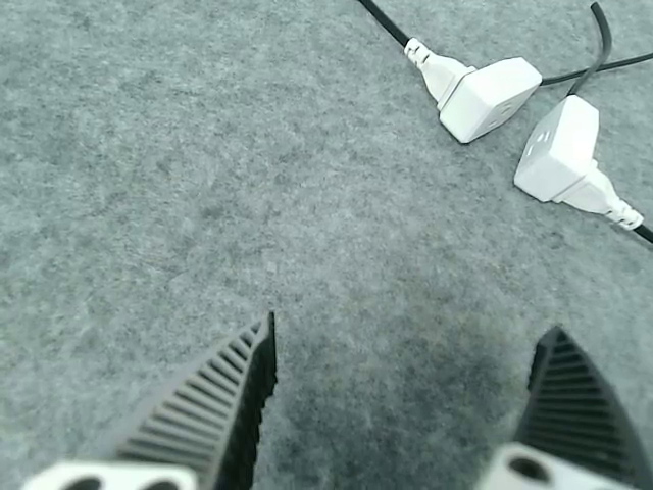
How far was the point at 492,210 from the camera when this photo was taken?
0.610 ft

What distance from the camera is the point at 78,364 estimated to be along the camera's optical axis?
0.449 ft

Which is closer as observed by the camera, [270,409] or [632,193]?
[270,409]

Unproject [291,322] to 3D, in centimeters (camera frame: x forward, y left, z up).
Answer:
(15.4, 0.8, -2.6)

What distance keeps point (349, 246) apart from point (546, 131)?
0.316 ft

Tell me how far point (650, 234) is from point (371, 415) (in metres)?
0.141

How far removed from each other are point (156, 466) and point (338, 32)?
17.8cm

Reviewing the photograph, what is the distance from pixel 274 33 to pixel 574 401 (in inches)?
6.51

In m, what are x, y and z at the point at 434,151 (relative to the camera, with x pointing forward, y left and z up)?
(0.189, -0.048, 0.038)

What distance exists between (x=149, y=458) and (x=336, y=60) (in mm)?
164

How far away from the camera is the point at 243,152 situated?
0.170m

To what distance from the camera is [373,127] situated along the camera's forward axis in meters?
0.186

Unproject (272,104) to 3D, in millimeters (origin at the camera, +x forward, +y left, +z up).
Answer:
(179, 17, 55)

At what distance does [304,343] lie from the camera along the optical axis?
15.3 centimetres

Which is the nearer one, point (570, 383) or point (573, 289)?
point (570, 383)

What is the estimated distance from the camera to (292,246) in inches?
6.39

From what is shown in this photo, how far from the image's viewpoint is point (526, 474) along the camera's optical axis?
0.231 ft

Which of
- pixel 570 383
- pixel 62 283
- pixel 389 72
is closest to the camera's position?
pixel 570 383

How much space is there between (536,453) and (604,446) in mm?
16

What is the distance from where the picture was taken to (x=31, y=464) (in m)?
0.127

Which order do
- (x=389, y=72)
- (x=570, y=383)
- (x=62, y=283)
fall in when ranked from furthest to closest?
(x=389, y=72) → (x=62, y=283) → (x=570, y=383)

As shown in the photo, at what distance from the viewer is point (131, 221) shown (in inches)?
6.01
